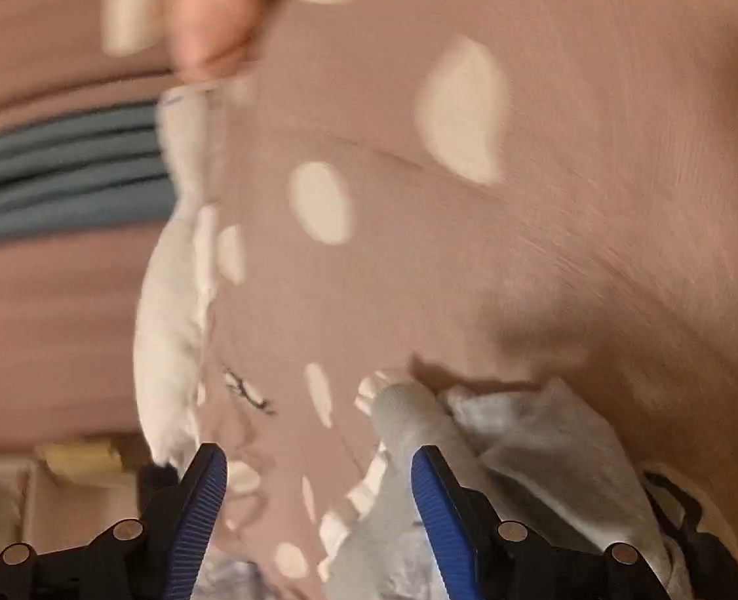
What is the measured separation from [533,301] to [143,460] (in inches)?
77.16

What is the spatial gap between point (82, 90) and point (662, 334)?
1228mm

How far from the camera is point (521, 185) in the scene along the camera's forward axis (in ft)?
0.433

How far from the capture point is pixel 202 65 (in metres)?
0.297

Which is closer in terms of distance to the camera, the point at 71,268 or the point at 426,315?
the point at 426,315

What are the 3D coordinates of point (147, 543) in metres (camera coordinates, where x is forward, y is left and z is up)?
(0.060, 0.043, -0.047)

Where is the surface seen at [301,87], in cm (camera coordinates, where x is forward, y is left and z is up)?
(27.9, 4.7, 16.5)

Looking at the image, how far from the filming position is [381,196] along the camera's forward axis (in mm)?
234

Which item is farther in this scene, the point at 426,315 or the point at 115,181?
the point at 115,181

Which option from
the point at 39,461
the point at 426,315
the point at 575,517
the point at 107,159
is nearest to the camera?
the point at 575,517

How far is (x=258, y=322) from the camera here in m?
0.466

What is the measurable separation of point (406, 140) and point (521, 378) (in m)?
0.128

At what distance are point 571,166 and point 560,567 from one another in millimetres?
109

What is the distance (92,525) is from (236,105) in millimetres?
1876

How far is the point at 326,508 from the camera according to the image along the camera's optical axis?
423 mm

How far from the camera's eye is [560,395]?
4.73 inches

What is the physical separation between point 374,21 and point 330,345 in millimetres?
259

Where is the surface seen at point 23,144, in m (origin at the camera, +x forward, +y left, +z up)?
(0.764, 0.934, 0.486)

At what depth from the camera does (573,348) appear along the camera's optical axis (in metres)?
0.119

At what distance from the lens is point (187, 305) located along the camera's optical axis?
67.2 centimetres

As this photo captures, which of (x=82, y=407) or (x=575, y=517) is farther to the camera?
(x=82, y=407)

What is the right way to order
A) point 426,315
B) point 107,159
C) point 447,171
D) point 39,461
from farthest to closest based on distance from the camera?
point 39,461
point 107,159
point 426,315
point 447,171

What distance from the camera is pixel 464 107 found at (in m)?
0.150
